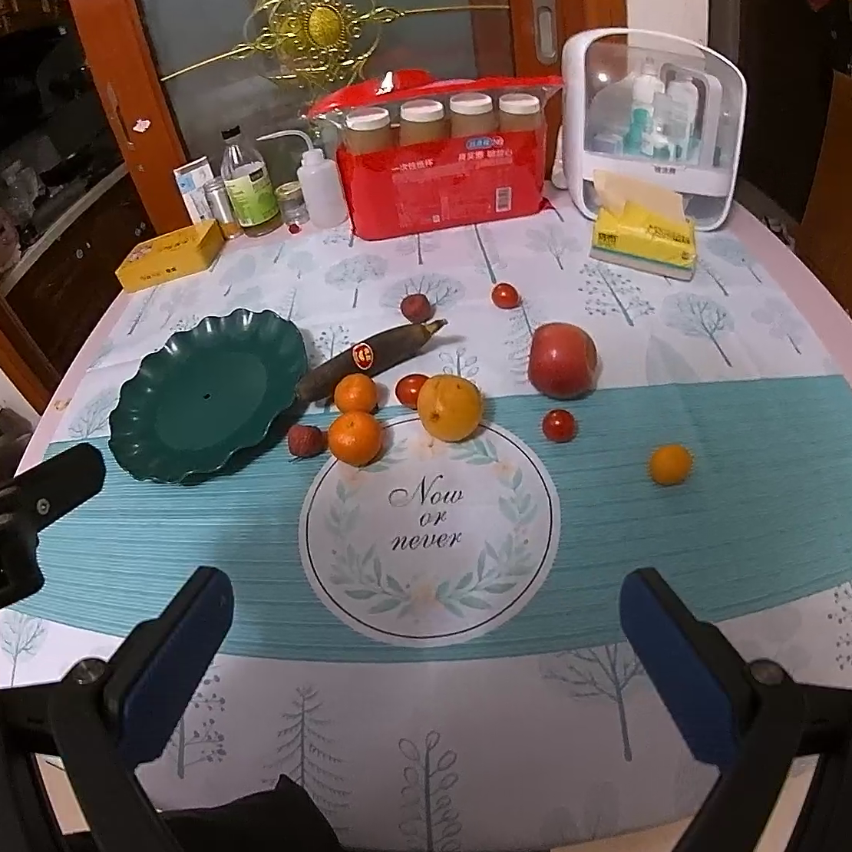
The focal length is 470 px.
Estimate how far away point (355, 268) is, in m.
0.594
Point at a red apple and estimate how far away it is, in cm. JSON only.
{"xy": [563, 361], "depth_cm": 37.4}
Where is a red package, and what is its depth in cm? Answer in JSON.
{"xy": [473, 178], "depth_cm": 56.7}
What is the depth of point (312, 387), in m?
0.414
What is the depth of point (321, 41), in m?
0.541
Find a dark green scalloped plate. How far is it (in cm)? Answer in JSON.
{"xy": [200, 400], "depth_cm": 46.6}
